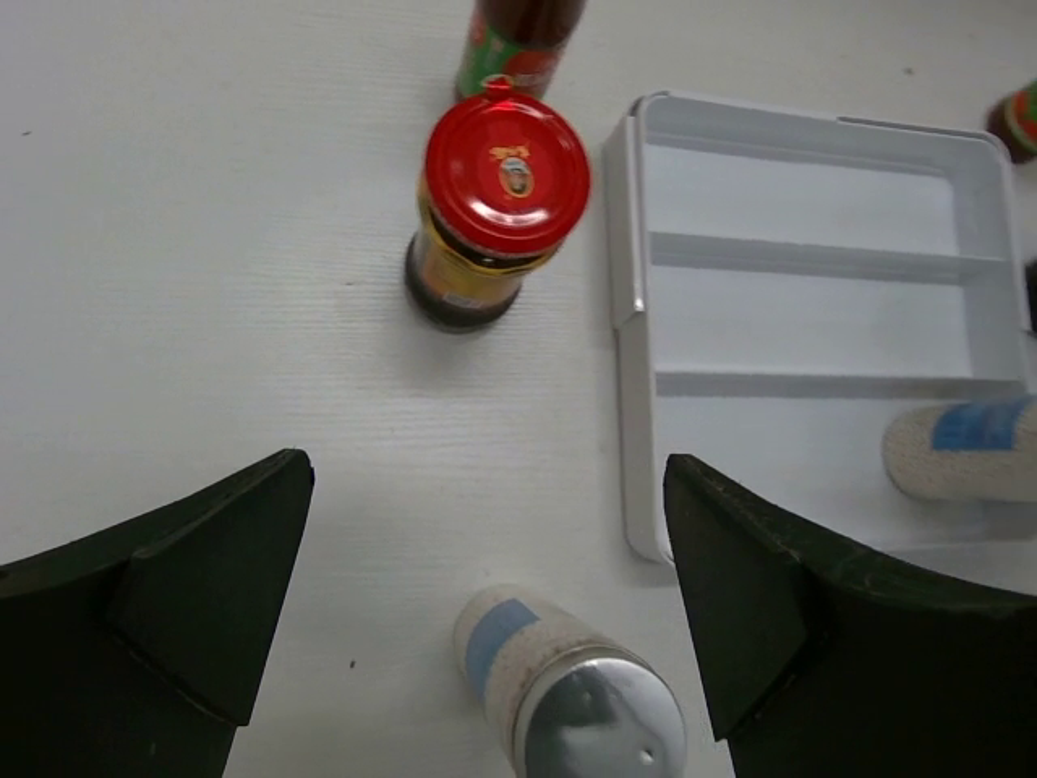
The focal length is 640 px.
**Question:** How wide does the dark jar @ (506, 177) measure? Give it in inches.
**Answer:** About 2.3 in.

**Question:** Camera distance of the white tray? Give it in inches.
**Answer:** About 16.5 in.

